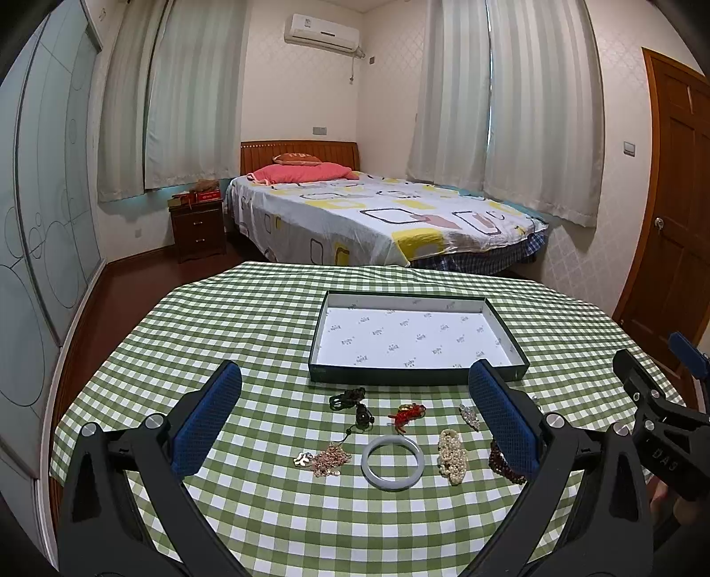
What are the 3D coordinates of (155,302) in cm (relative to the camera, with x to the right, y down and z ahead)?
(-129.2, 10.7, 142.6)

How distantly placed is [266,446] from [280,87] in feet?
9.69

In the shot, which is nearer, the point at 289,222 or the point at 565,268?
the point at 289,222

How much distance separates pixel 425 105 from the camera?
1.92 m

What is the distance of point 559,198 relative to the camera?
4.442 ft

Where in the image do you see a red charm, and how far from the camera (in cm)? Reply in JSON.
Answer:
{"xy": [406, 415], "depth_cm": 30.7}

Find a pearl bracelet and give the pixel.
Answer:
(451, 452)

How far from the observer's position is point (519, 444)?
0.214 ft

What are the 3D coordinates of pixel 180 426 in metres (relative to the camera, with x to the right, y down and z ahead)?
(-0.056, 0.045, 0.066)

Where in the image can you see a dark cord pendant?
[355,406]

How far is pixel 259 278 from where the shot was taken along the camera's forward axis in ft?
2.09

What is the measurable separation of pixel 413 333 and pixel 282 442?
0.29 meters

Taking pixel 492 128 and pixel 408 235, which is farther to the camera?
pixel 492 128

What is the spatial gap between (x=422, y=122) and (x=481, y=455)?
2445mm

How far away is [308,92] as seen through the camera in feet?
7.66

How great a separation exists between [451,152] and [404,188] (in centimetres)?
54.4

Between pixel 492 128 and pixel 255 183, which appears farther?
pixel 255 183

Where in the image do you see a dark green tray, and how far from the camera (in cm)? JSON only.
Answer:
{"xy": [417, 375], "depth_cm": 35.0}

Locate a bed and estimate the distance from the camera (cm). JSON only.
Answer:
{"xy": [377, 222], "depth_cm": 89.2}

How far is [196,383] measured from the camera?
333 millimetres

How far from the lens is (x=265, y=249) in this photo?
1633 millimetres

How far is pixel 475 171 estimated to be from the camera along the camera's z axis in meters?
1.81

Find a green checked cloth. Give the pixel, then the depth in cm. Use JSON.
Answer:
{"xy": [249, 337], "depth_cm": 43.7}
